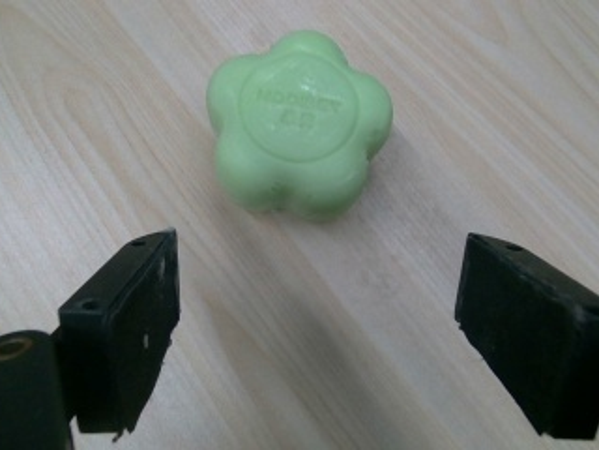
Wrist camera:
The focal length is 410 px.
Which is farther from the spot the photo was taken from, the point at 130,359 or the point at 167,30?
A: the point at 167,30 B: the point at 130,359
A
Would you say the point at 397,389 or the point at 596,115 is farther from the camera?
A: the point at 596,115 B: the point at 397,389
A
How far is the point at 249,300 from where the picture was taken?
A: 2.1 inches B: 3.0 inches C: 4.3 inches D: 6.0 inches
D
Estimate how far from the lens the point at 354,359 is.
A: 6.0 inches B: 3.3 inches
A
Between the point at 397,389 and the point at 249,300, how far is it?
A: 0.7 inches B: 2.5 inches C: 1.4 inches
B
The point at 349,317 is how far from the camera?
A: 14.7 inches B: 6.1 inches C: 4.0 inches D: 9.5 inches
B
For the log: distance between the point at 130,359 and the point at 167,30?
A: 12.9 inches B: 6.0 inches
B
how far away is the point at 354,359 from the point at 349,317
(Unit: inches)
0.6 inches.
